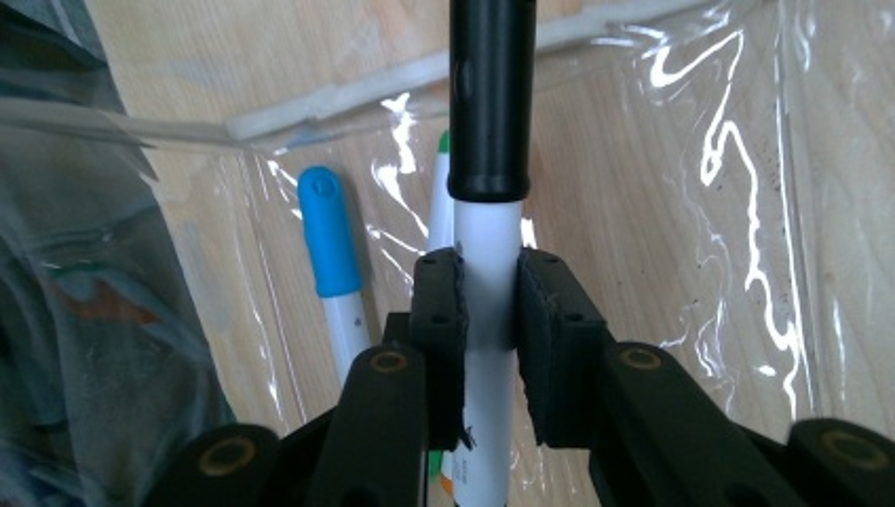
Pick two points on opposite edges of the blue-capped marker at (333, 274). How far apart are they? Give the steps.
Actual size ≈ 1.5 cm
Edge pixels: (315, 278), (356, 269)
Size in the image = sqrt((356 - 315)^2 + (278 - 269)^2) = 42 px
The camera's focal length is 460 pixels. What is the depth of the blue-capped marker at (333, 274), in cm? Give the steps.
Distance = focal length * actual size / size in the image = 460 * 1.5 / 42 = 16.4 cm
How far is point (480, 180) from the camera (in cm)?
9.3
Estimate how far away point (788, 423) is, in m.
0.164
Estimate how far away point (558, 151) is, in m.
0.163
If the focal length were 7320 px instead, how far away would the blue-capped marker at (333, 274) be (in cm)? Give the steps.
Distance = focal length * actual size / size in the image = 7320 * 1.5 / 42 = 261.4 cm
